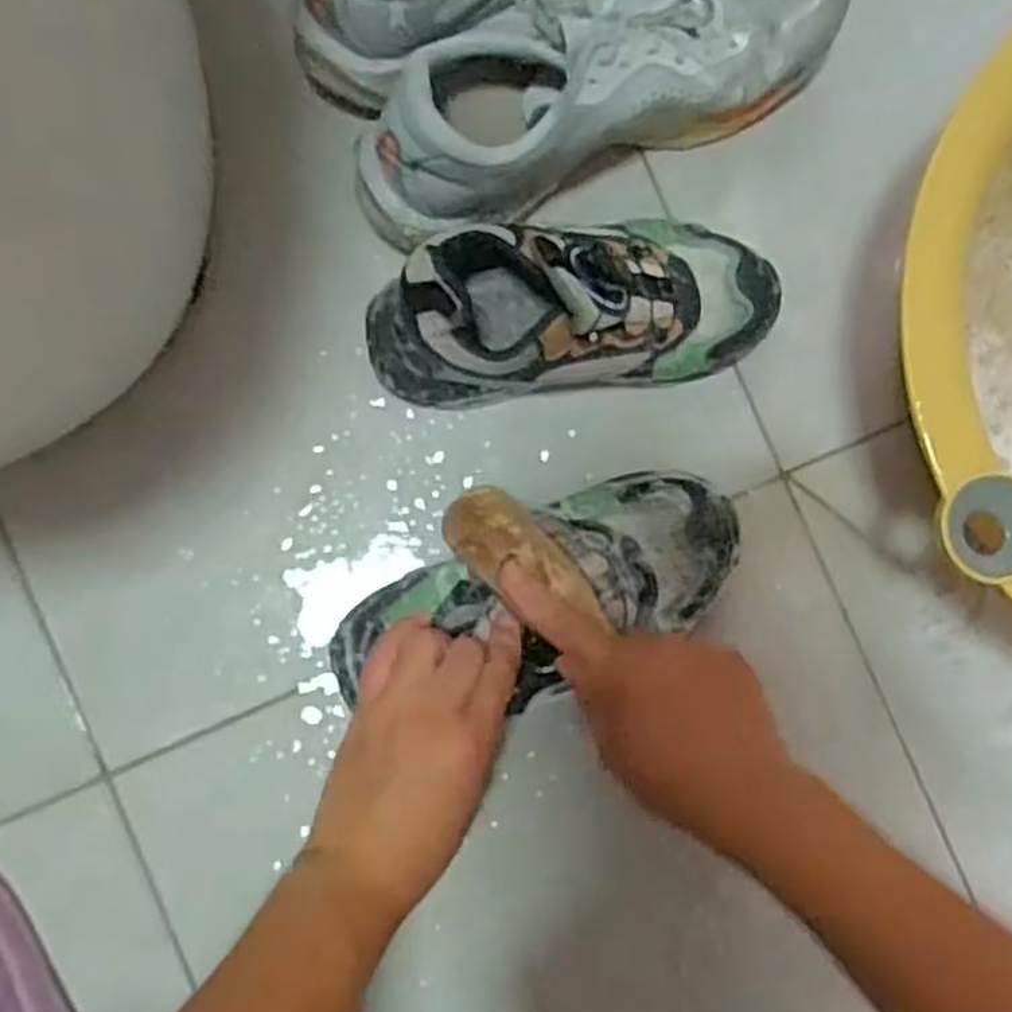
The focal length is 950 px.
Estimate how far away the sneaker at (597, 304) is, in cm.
50.5
